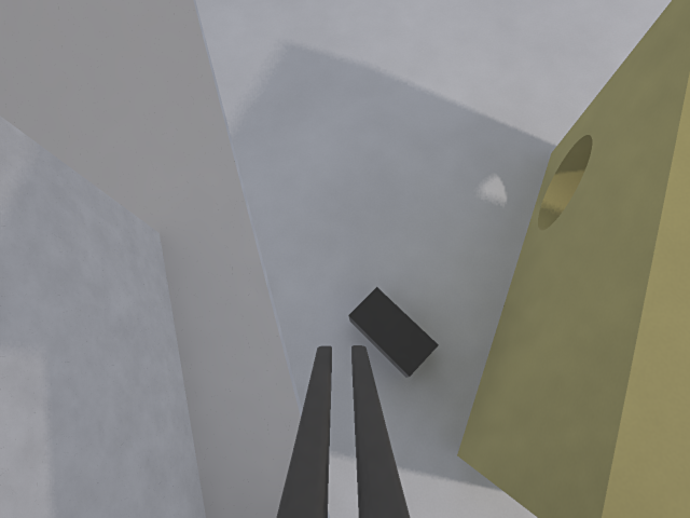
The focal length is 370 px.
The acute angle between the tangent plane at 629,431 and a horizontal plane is 0°.
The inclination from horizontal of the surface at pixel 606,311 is 90°.
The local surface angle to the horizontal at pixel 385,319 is 0°.
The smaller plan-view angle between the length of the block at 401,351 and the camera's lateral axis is 45°.
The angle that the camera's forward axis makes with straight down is 19°.
